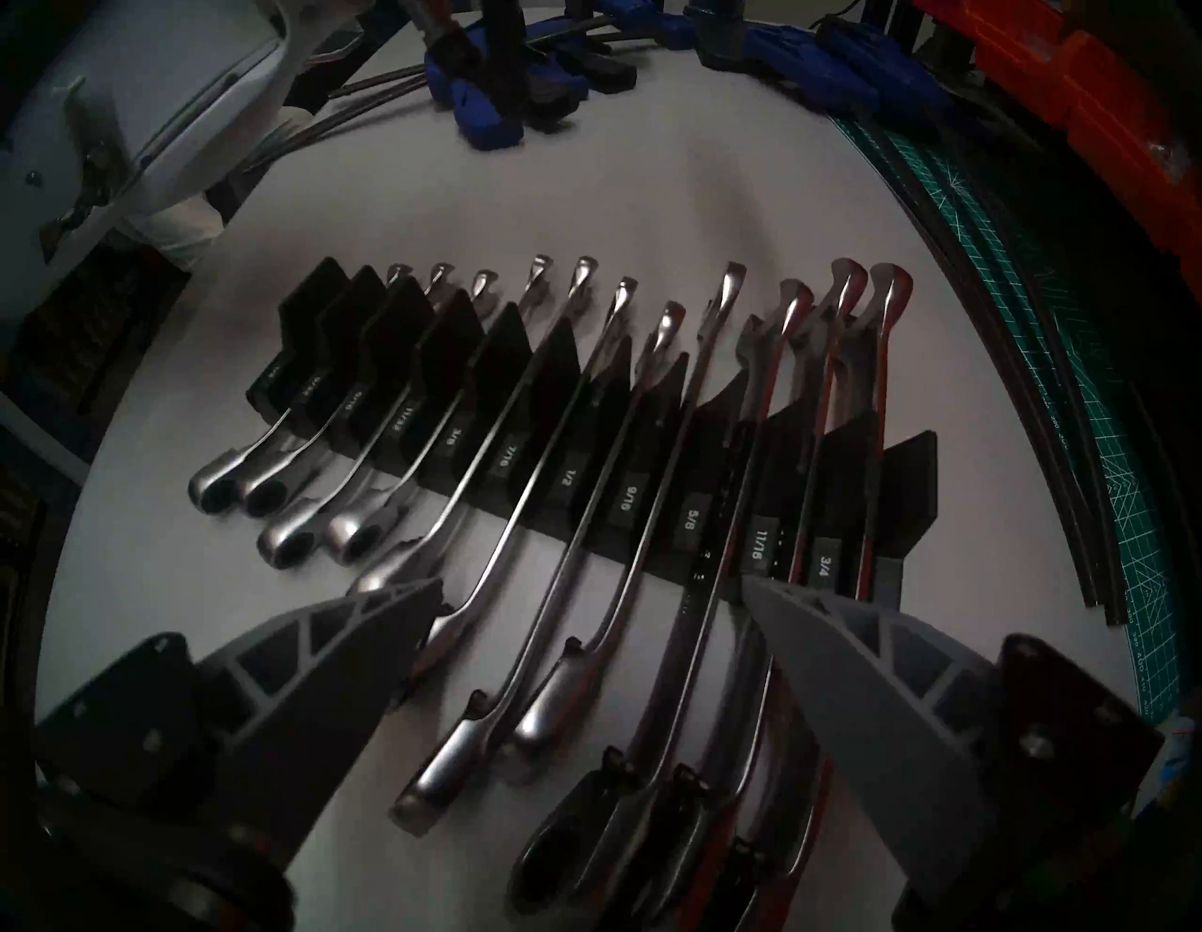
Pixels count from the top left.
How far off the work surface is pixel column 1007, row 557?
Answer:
0.000 m
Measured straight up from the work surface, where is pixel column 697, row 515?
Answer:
0.023 m
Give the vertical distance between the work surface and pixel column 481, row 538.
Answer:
0.000 m
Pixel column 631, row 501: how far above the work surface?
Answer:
0.023 m
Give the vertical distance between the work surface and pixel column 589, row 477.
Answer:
0.021 m
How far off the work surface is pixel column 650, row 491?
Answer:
0.020 m
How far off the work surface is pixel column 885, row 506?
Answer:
0.026 m
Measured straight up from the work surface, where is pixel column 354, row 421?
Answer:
0.021 m
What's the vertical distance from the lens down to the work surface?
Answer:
0.139 m
